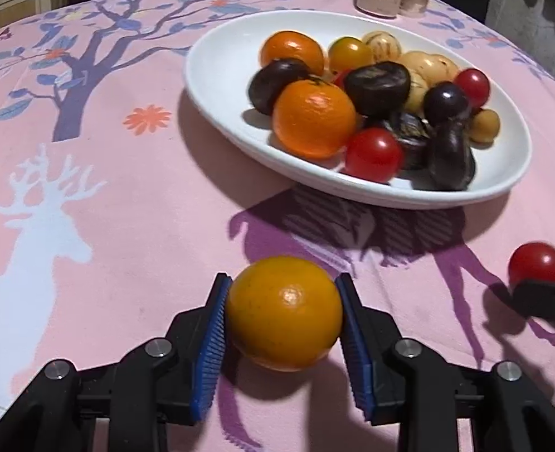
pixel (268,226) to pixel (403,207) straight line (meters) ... 0.067
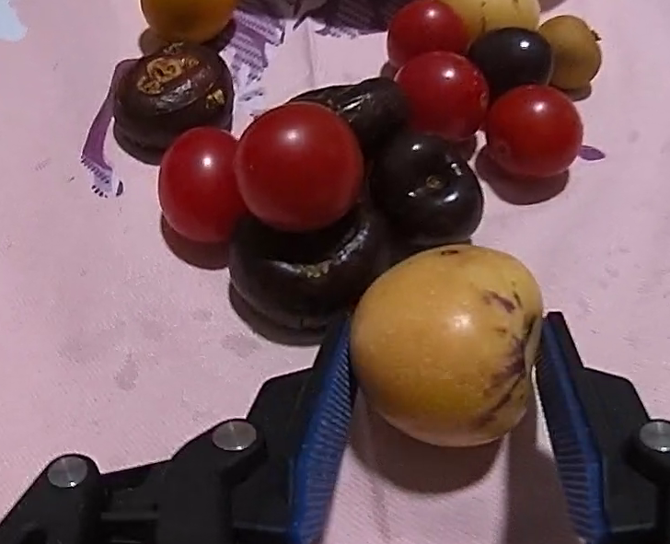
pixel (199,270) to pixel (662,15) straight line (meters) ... 0.252
